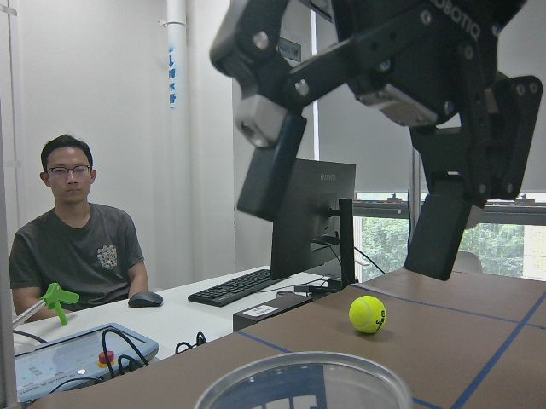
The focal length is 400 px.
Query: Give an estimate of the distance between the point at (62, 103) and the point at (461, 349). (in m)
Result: 2.333 m
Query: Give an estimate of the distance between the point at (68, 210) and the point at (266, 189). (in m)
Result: 1.597 m
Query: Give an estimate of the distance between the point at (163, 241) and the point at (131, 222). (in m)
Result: 0.921 m
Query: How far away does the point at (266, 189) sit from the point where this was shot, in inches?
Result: 6.1 in
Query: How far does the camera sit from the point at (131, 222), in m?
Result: 1.728 m
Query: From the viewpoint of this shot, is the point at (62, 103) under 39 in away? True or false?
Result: false
